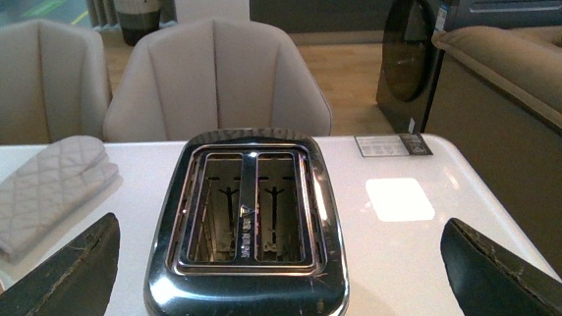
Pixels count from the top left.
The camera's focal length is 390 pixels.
Relative to where the jaws point in the wrist view, the toaster at (247, 255) is 15 cm down.
Taken left-right from the claw, the toaster at (247, 255) is located 1 cm left.
Along where the gripper points, the separation between its tips and the toaster at (247, 255) is 14 cm.
